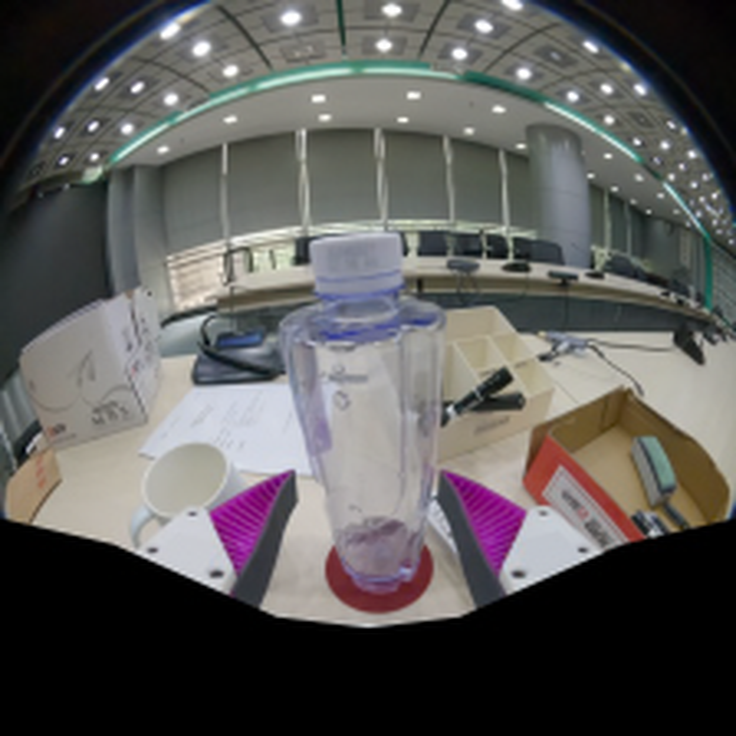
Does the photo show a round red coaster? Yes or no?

Yes.

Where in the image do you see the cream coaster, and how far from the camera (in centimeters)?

This image doesn't seem to have a cream coaster in it.

